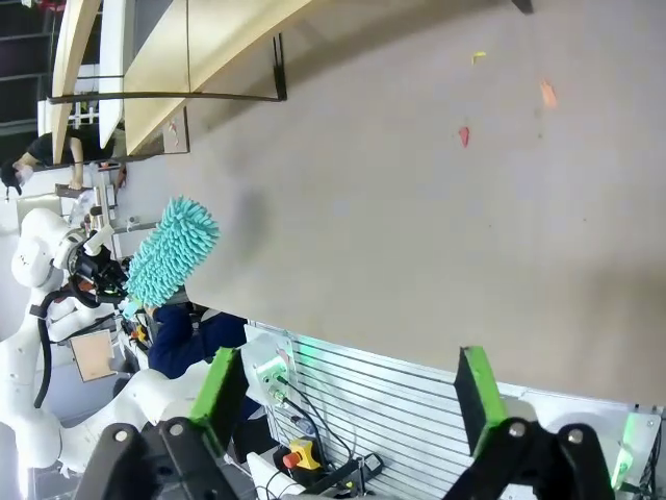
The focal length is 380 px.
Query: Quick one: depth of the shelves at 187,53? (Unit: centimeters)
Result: It's roughly 48.7 centimeters from the lens.
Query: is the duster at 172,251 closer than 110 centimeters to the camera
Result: Yes
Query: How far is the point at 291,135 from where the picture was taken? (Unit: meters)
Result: Looks like 0.630 meters.
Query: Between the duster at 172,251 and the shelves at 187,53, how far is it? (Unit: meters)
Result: 0.328 meters
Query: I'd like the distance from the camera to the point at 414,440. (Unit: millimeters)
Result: Close to 729 millimeters.
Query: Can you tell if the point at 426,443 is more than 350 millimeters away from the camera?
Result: Yes
